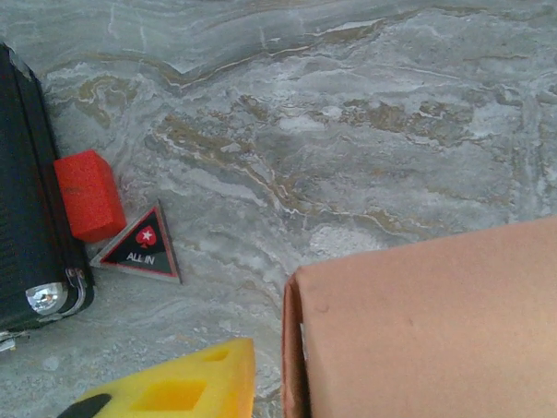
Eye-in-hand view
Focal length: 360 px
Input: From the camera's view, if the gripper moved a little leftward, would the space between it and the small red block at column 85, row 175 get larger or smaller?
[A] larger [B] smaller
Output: [B] smaller
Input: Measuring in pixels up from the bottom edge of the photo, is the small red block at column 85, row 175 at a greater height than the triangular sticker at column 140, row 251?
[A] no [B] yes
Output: [B] yes
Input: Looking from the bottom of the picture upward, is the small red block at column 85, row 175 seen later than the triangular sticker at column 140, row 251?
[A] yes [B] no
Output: [A] yes
